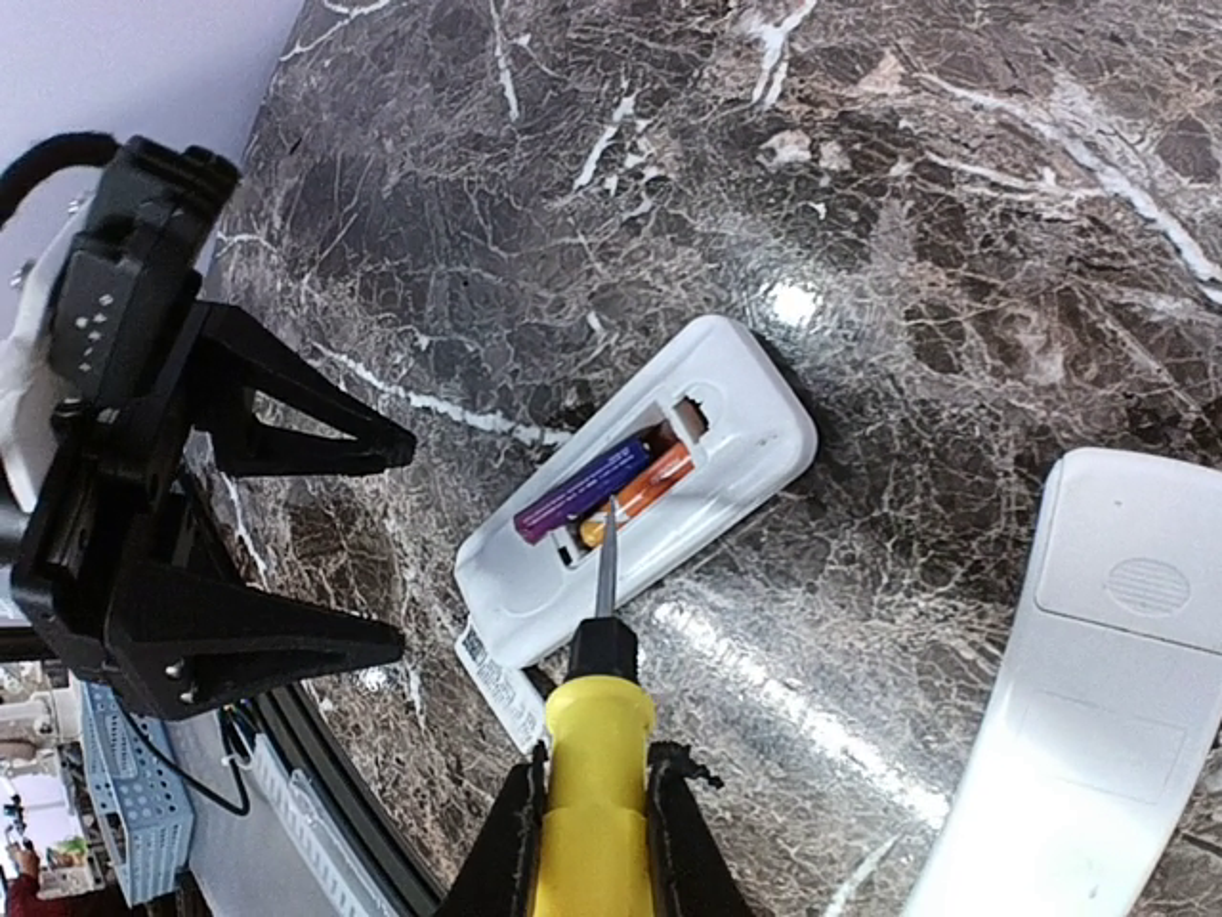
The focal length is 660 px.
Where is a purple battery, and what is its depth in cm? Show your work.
Location: (617, 467)
Opposite edges: (521, 534), (644, 449)
Span in the image = sqrt((644 - 521)^2 + (534 - 449)^2) = 150 px
Real span: about 4.3 cm
Distance = focal length * real span / span in the image = 660 * 4.3 / 150 = 18.9 cm
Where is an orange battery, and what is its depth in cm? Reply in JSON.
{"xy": [673, 467], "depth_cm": 16.7}
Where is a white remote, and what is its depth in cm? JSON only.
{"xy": [1104, 707], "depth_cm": 9.9}
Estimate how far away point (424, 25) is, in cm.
29.2
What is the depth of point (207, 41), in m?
0.410
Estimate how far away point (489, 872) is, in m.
0.064
